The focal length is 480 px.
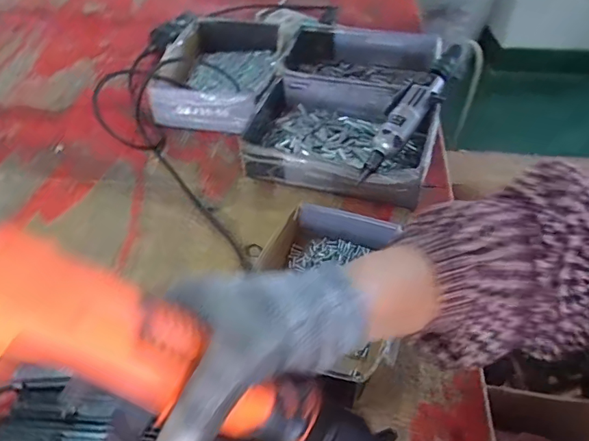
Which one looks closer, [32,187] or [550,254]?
[550,254]

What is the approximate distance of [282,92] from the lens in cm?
74.3

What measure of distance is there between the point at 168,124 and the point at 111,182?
151 mm

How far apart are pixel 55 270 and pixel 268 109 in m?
0.554

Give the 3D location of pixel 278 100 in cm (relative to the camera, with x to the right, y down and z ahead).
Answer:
(-2.5, -18.3, 73.8)

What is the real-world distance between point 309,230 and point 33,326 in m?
0.410

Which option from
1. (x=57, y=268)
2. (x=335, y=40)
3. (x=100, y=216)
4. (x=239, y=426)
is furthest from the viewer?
(x=335, y=40)

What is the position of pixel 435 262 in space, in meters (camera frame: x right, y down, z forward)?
(0.084, 0.025, 0.286)

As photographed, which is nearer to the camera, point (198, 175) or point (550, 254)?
point (550, 254)

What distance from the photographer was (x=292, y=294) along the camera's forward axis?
23.6 cm

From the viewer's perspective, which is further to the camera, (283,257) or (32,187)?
(32,187)

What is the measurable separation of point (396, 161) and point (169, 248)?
326 mm

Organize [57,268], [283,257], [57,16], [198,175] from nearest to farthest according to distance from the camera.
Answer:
[57,268], [283,257], [198,175], [57,16]

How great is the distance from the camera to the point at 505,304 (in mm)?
292

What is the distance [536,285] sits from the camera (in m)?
0.308

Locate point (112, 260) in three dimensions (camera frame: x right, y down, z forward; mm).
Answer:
(-219, 48, 584)

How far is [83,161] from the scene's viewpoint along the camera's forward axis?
71.8cm

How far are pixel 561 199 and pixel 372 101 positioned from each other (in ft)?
1.449

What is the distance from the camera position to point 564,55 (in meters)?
1.956

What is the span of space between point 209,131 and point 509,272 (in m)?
0.561

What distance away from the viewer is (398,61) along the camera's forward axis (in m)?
0.841

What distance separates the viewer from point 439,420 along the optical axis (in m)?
0.437

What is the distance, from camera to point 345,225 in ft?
1.813
